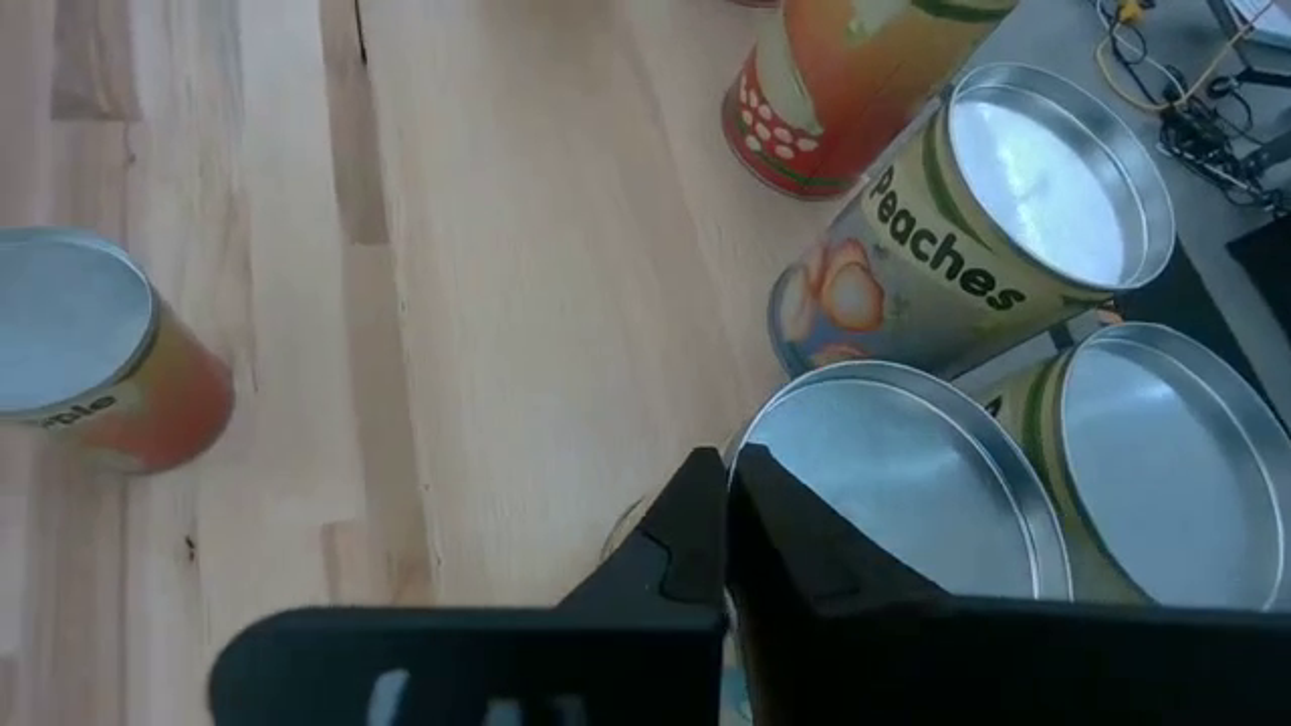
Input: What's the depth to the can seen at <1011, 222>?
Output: 15.0 cm
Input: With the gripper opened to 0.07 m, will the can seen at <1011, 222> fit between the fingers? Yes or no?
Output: yes
